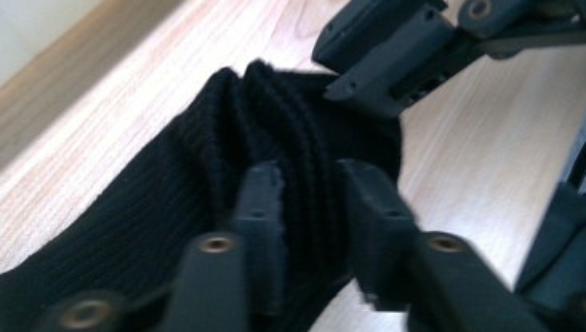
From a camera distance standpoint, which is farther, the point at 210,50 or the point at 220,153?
the point at 210,50

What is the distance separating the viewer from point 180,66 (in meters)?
0.14

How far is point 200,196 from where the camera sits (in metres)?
0.09

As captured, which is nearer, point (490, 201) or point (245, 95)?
point (245, 95)

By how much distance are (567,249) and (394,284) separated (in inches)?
8.36

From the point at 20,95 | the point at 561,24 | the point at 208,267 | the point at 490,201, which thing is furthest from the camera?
the point at 490,201

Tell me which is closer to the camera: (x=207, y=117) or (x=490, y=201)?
(x=207, y=117)

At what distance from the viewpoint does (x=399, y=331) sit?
13.1 centimetres

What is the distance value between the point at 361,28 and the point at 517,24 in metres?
0.04

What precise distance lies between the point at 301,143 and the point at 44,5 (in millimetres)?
104

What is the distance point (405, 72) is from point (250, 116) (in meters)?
0.05

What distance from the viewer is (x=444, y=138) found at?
15.9 cm

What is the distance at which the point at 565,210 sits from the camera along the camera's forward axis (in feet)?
0.80

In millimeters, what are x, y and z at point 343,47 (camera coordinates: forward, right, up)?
(111, 16, 38)

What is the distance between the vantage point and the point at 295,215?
0.308ft

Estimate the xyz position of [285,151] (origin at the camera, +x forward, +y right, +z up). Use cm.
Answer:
(10.1, -0.2, 0.4)

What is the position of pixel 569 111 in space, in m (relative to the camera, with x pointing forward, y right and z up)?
(0.177, 0.135, 0.027)

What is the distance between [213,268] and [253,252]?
11mm

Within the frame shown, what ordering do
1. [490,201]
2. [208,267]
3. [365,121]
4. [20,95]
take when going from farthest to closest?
[490,201]
[20,95]
[365,121]
[208,267]

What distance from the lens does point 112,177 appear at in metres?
0.13

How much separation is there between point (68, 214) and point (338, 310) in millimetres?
105

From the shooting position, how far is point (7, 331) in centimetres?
8.2

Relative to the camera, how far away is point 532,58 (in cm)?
18.2
